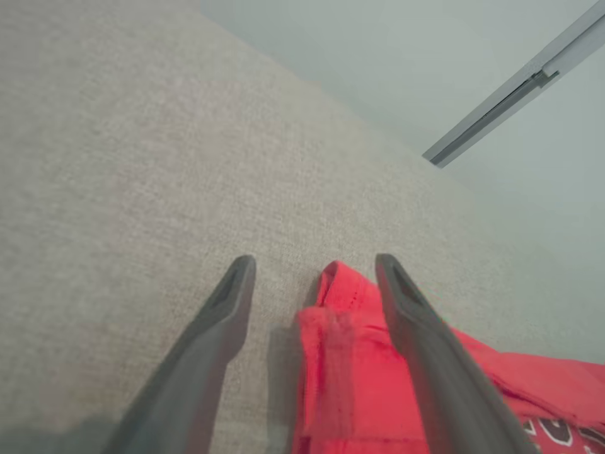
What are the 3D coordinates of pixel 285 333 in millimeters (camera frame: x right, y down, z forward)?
(-7, 48, 137)

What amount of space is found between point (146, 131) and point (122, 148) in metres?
0.017

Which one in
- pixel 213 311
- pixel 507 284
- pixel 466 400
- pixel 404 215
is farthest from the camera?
pixel 507 284

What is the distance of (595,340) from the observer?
33.7 centimetres

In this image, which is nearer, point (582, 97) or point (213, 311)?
point (213, 311)

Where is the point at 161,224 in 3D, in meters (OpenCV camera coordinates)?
(-0.060, -0.001, 0.135)

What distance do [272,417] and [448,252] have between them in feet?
0.609

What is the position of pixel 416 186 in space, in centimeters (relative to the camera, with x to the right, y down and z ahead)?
(10.5, -3.7, 27.7)

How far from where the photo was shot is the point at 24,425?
0.083 m

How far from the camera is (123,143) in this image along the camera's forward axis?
0.481 feet

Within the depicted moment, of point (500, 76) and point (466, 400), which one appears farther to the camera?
point (500, 76)

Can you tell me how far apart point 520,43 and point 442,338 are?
2.084ft

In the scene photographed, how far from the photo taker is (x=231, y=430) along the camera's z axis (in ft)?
0.353

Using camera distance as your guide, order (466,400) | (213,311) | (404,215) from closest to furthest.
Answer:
(466,400) < (213,311) < (404,215)

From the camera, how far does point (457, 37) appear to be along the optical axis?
49.6 cm

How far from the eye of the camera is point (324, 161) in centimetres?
22.4

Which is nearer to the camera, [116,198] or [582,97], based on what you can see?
[116,198]

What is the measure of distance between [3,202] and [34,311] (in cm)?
4.2

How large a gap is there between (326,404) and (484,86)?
0.639 meters

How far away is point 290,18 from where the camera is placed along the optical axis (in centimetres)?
49.0

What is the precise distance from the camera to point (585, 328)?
1.101ft

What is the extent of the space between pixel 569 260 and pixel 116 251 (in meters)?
1.211

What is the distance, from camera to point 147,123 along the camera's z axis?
16.0 cm
